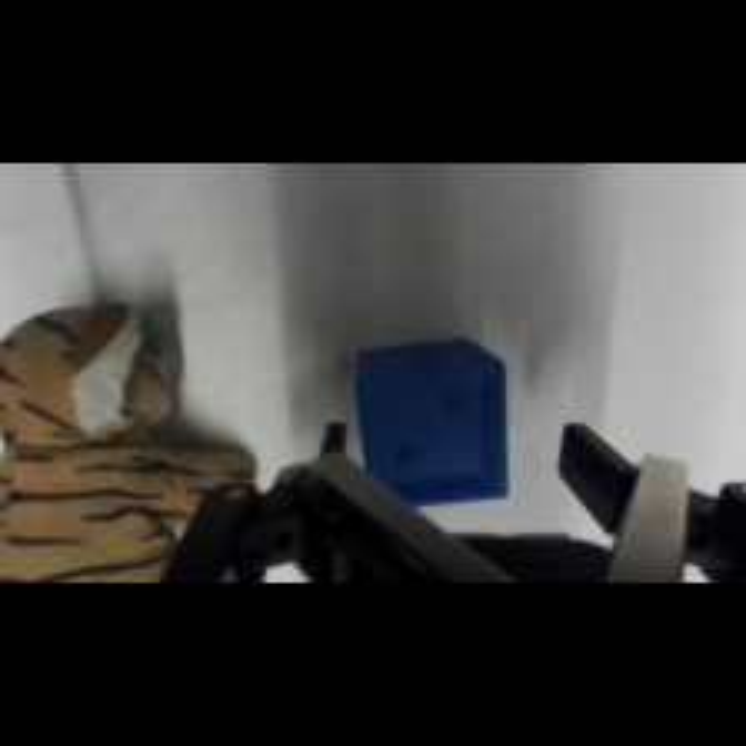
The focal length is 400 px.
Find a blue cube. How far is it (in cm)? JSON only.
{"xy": [434, 417], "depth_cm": 15.2}
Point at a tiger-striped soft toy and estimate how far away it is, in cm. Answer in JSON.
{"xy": [84, 494], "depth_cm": 14.4}
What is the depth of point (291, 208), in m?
0.175
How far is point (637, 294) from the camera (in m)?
0.188
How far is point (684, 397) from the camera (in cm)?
20.1
